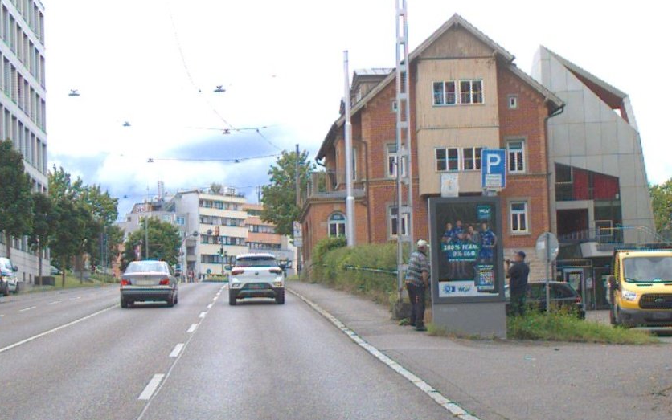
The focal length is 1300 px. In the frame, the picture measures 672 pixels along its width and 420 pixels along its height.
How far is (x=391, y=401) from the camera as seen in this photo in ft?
45.7

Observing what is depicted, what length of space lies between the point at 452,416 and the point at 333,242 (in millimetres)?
53218

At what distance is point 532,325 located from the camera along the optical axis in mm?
25968

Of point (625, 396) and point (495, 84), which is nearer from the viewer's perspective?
point (625, 396)

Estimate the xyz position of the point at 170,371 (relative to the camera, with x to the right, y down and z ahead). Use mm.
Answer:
(-2198, 2042, 17062)

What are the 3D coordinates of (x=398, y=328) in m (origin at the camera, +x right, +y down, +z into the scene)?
(1.26, 2.28, 26.24)

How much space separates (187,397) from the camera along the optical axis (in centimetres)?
1394

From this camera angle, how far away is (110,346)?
2197 cm

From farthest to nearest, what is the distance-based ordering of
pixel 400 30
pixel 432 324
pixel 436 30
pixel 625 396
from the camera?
1. pixel 436 30
2. pixel 400 30
3. pixel 432 324
4. pixel 625 396

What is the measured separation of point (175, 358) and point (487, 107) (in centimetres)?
5495

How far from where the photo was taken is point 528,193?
242 feet

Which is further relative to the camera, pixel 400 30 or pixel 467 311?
pixel 400 30

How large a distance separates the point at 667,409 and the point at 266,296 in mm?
28253

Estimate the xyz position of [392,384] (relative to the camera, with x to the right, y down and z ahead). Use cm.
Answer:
(69, 203, 1581)

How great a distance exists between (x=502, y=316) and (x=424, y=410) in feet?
39.0

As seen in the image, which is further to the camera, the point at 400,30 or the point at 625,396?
the point at 400,30

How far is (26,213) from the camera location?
74.9m

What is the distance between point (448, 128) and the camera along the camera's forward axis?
72349 millimetres

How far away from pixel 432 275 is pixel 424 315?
79cm

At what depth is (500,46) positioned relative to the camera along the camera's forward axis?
72.3m

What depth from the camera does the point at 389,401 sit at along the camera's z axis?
1395 cm

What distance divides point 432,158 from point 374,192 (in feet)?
12.3

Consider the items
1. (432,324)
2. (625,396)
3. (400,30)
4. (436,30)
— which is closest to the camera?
(625,396)
